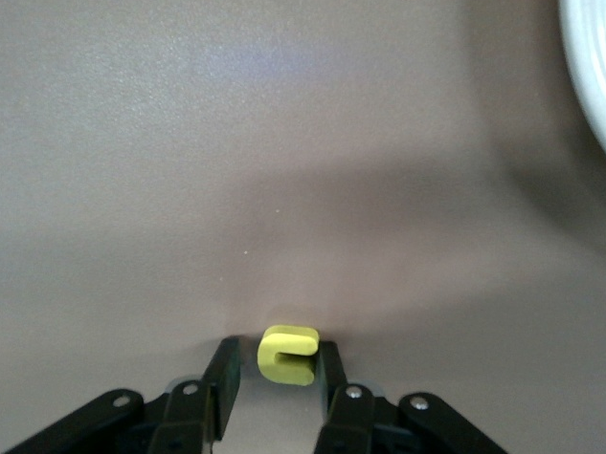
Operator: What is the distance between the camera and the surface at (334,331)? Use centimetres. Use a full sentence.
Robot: From the viewpoint of this photo, the surface at (334,331) is 15.2 centimetres away.
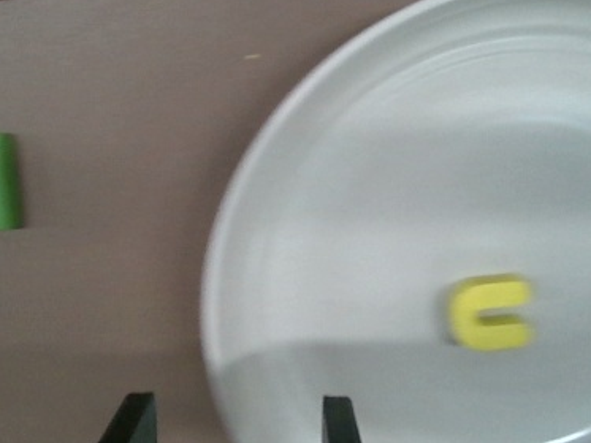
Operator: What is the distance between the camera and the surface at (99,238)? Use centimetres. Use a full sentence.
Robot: From the viewpoint of this photo, the surface at (99,238) is 20.5 centimetres away.
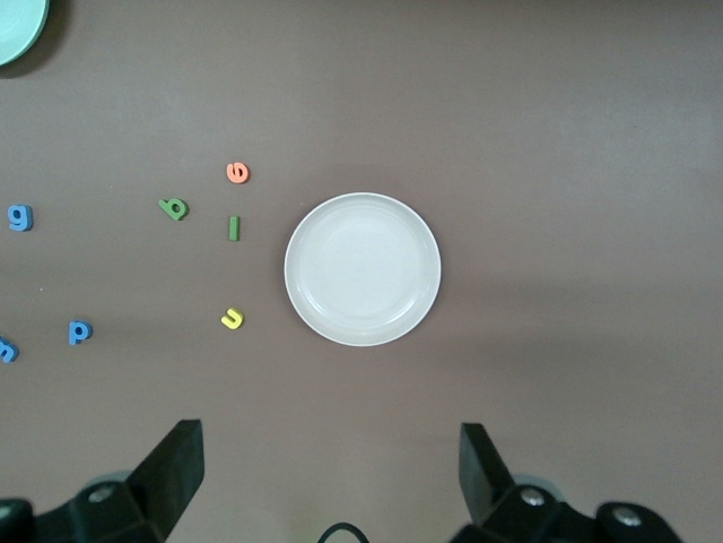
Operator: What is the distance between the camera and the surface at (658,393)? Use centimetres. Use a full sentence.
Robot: From the viewpoint of this photo, the surface at (658,393) is 61.4 centimetres away.
